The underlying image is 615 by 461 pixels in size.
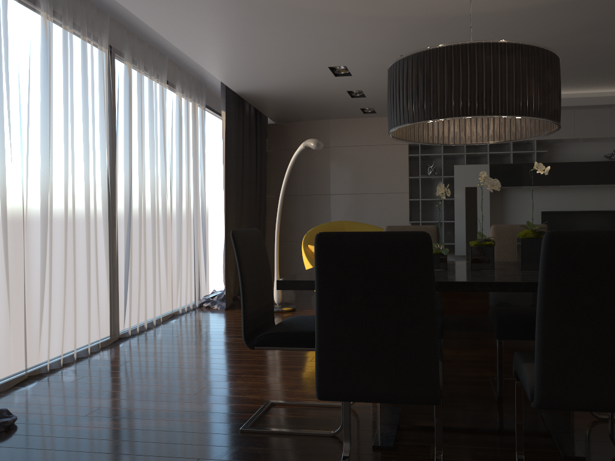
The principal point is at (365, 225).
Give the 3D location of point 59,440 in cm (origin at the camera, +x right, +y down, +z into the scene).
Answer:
(-141, 99, 244)

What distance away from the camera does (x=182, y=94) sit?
19.2ft

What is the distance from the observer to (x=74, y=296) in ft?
12.5

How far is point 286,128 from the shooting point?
314 inches

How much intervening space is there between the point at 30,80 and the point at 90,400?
2087 millimetres

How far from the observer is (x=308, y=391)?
122 inches

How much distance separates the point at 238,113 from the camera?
671 centimetres

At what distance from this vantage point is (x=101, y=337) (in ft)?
13.8

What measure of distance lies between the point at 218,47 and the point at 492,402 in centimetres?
362

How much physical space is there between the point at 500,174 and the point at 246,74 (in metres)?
3.79

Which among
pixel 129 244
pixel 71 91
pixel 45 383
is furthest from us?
pixel 129 244

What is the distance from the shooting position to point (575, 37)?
172 inches

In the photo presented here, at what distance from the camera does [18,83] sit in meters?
3.26

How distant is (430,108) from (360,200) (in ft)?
18.1

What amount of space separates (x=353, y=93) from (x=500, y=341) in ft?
14.5

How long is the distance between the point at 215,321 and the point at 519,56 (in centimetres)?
419

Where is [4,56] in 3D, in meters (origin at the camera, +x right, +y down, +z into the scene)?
(-2.15, -1.01, 3.14)

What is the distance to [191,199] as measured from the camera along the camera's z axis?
610 centimetres

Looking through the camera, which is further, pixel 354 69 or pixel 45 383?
pixel 354 69

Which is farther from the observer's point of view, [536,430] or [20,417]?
[20,417]

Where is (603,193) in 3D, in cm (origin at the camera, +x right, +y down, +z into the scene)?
(340, -45, 756)

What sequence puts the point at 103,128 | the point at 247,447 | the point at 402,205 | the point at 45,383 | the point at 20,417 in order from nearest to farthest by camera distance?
the point at 247,447 → the point at 20,417 → the point at 45,383 → the point at 103,128 → the point at 402,205

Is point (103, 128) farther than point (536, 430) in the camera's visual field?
Yes
